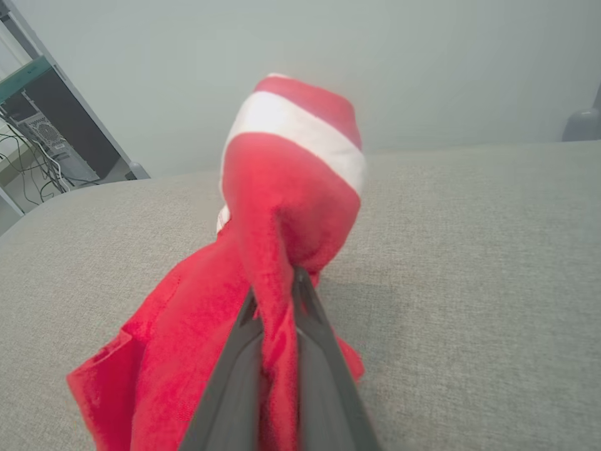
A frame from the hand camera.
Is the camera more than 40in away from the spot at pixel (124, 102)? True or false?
False.
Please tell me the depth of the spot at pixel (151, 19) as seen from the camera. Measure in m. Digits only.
0.528
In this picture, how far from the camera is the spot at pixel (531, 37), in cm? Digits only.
42.6
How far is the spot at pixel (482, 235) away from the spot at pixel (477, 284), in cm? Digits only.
4.1
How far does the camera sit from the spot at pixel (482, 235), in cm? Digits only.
21.1
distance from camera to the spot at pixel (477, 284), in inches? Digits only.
7.3
